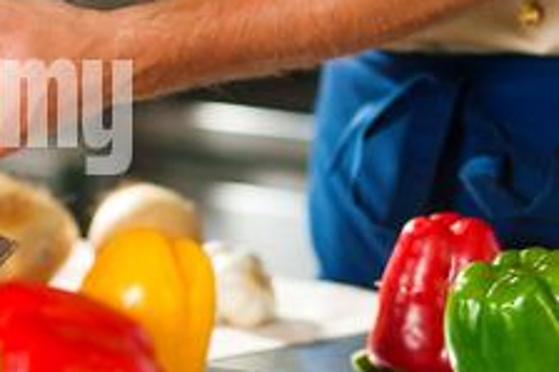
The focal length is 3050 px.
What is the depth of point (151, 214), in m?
1.88
